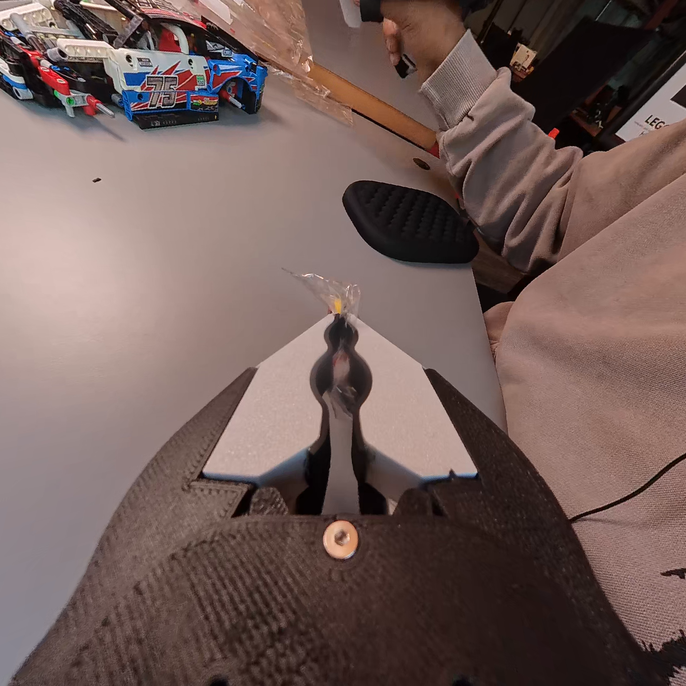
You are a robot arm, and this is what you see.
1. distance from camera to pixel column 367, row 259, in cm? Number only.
29.8
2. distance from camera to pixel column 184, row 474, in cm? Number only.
6.4
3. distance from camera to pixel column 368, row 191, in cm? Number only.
34.0
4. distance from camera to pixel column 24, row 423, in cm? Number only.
12.8
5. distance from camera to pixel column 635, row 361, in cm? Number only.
17.6
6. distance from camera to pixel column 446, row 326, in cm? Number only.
28.6
